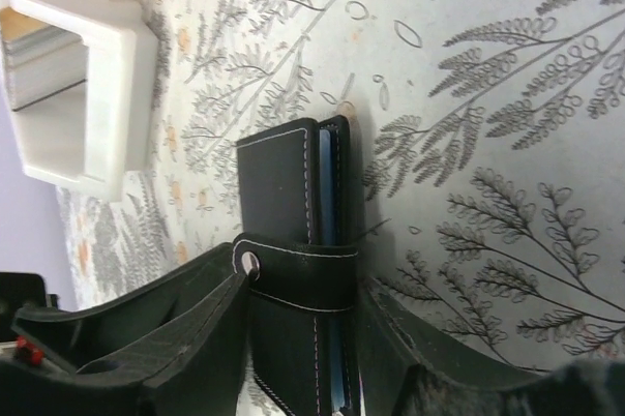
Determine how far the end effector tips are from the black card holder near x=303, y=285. Right now, the black card holder near x=303, y=285 is 1.3 centimetres from the gripper tips.
